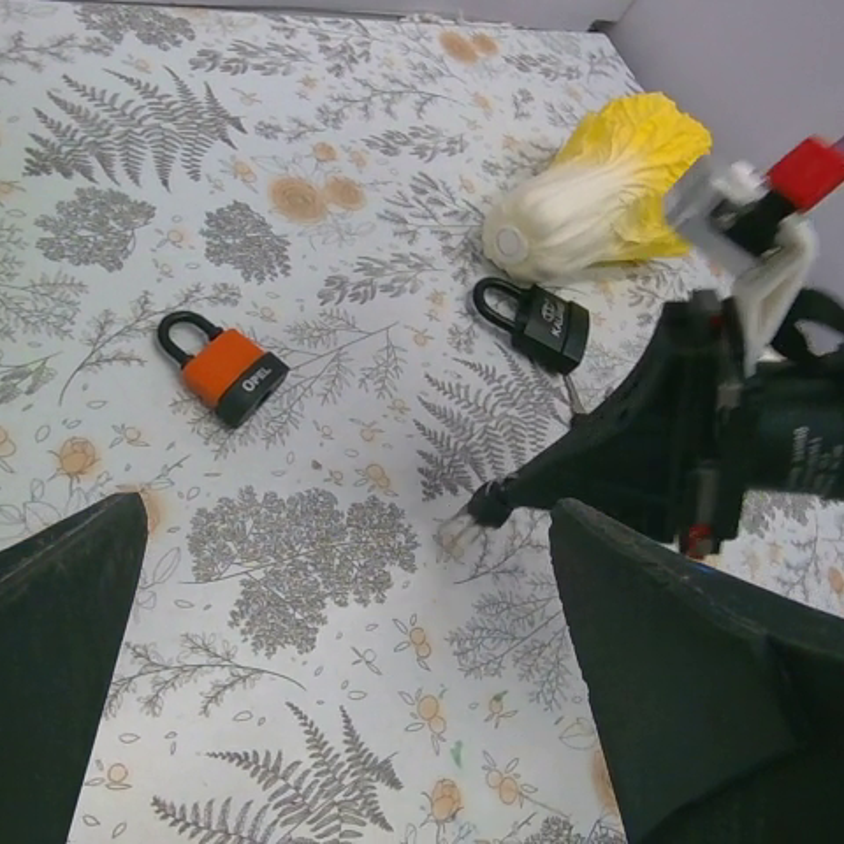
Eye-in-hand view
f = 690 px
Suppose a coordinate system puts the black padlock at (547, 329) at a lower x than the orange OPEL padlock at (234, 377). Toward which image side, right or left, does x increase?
Left.

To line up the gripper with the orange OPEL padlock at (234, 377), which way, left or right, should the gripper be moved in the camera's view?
Left.

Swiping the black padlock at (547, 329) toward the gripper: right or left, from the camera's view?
Left.

